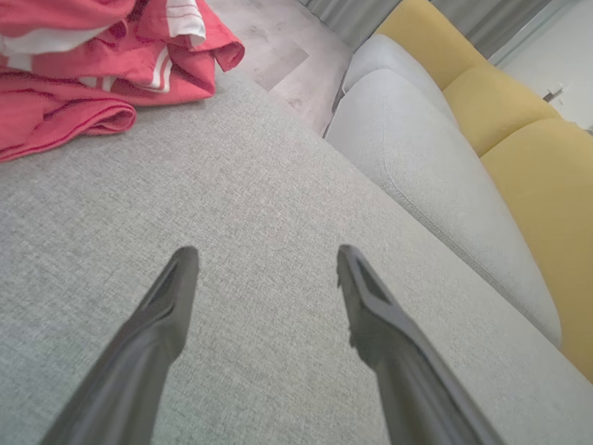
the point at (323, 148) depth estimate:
38.4 centimeters
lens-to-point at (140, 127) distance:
20.6 centimeters
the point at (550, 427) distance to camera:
30.6 centimeters
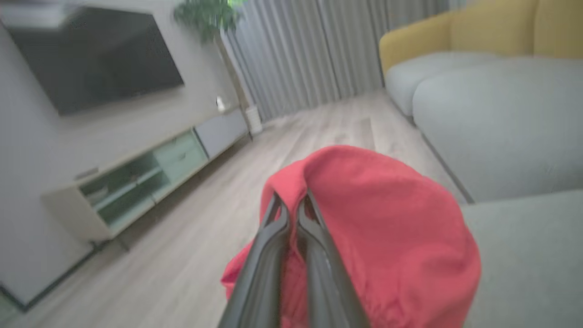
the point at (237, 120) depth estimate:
264.2 centimeters
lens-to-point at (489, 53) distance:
144.1 centimeters
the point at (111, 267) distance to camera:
124.1 centimeters
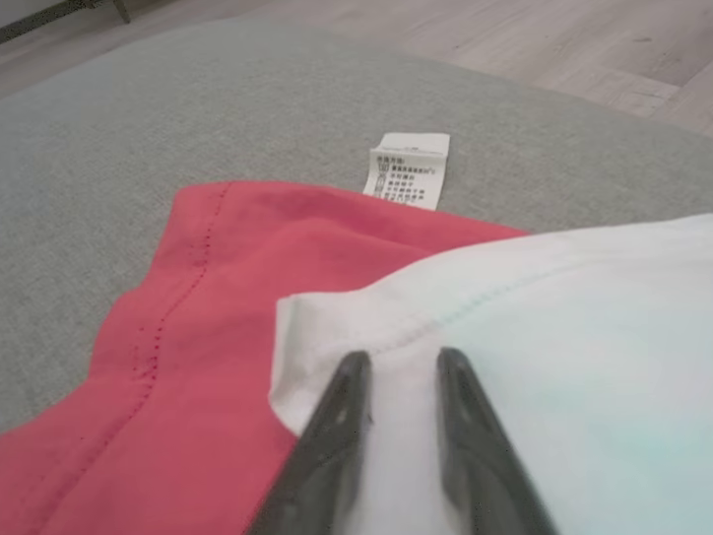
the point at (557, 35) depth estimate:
108.6 centimeters
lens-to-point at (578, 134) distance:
17.9 centimeters
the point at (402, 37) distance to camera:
120.2 centimeters
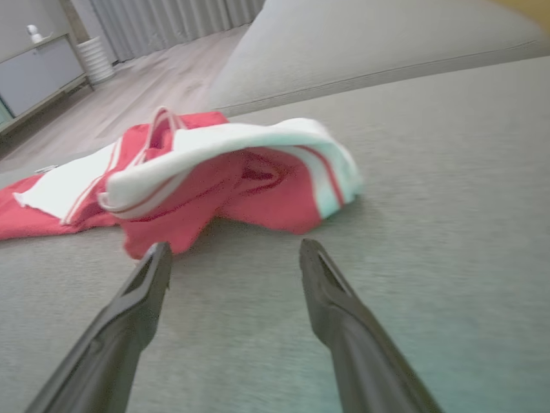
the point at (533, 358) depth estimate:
12.0 centimeters
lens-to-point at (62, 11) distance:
276.6 centimeters
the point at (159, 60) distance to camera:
300.7 centimeters
